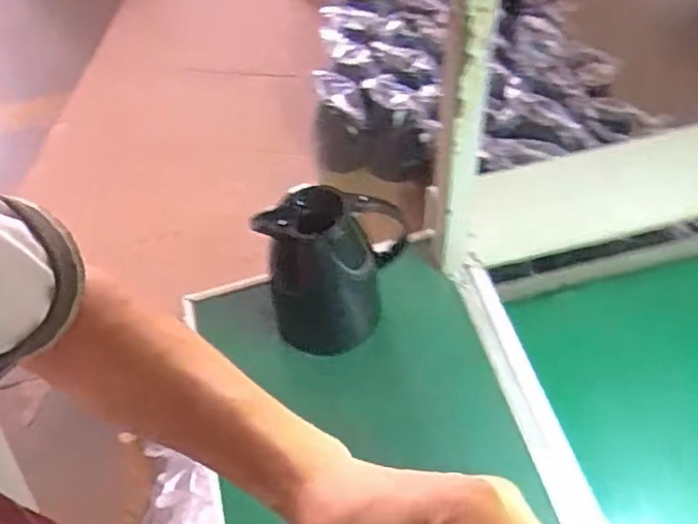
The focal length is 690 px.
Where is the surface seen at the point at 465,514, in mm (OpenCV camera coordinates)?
(44, 94, 258)

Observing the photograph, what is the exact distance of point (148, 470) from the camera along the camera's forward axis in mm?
1196

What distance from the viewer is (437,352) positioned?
2.662 ft

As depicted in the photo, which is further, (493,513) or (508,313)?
(508,313)

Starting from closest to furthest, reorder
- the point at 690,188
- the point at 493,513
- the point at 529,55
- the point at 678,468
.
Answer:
the point at 493,513, the point at 678,468, the point at 690,188, the point at 529,55

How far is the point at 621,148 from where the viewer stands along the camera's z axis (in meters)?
0.92

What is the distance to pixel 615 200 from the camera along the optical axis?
0.88 m

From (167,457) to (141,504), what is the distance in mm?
92

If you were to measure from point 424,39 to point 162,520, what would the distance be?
3.505ft

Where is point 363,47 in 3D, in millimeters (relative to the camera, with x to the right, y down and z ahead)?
(31, -455, 1464)

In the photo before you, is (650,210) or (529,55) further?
(529,55)

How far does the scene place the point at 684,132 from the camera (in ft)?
3.14

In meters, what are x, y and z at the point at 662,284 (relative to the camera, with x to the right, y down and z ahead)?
(0.375, 0.027, 0.833)

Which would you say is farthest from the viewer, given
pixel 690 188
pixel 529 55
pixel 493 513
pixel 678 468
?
pixel 529 55

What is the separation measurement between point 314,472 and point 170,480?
3.147ft

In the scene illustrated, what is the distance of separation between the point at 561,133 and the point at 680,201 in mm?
475

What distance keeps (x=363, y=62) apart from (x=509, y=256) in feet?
2.46

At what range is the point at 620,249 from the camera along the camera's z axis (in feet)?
3.29

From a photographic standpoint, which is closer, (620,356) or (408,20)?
(620,356)

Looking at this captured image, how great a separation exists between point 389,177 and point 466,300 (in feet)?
2.28

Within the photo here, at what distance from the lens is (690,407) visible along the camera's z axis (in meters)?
0.79

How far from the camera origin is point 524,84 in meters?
1.38

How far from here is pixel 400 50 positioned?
145.8 cm
